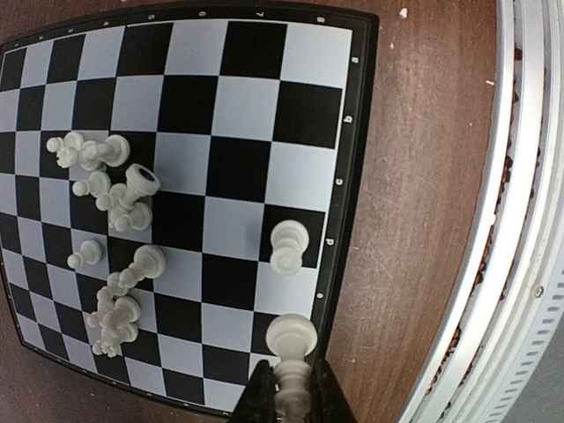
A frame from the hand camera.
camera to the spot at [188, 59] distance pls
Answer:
Approx. 135 millimeters.
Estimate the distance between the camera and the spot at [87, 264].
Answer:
Approx. 164 millimeters.
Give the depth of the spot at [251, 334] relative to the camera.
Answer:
Approx. 170 millimeters.
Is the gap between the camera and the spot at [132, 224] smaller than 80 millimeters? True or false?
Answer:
False.
